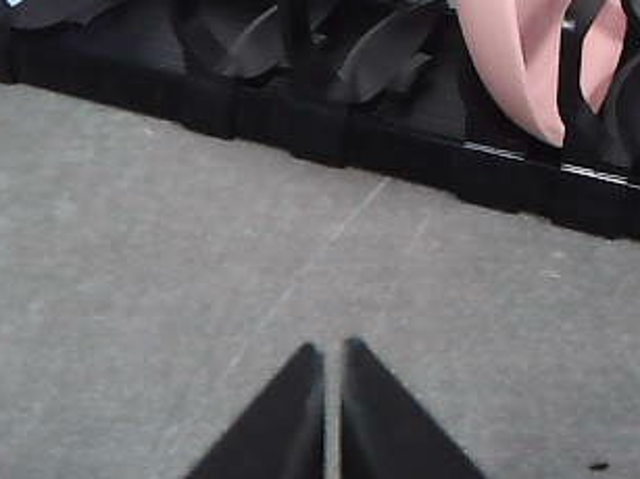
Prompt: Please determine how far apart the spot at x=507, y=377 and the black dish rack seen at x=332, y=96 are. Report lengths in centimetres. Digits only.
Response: 14

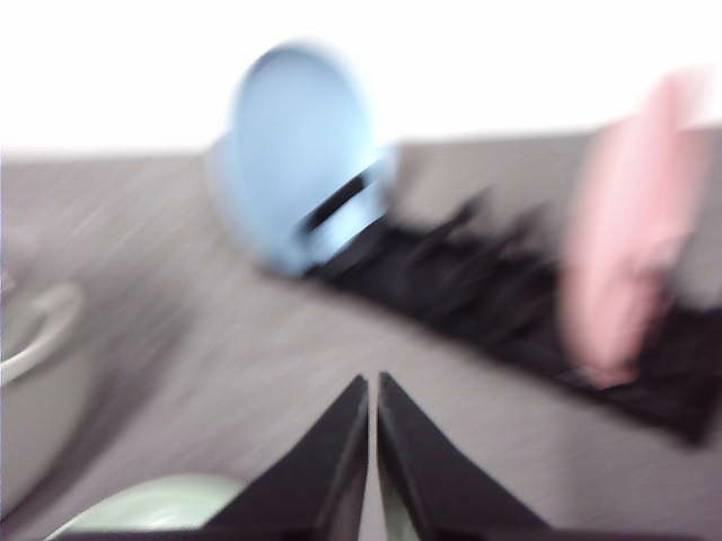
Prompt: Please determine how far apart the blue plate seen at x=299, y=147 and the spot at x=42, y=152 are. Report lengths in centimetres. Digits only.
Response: 61

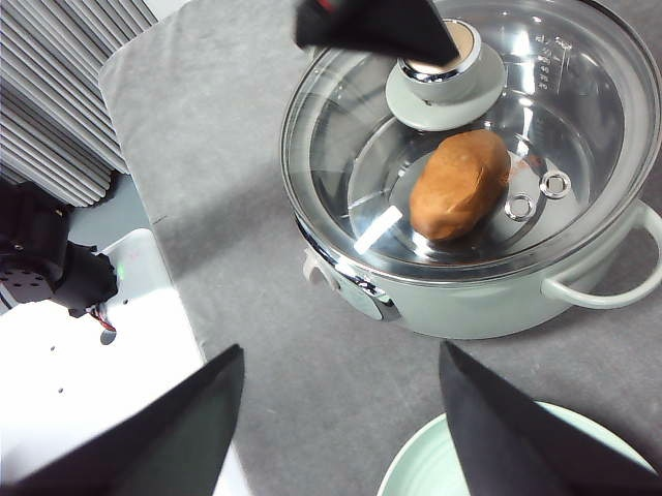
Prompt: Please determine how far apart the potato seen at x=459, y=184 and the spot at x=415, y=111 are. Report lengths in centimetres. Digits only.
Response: 7

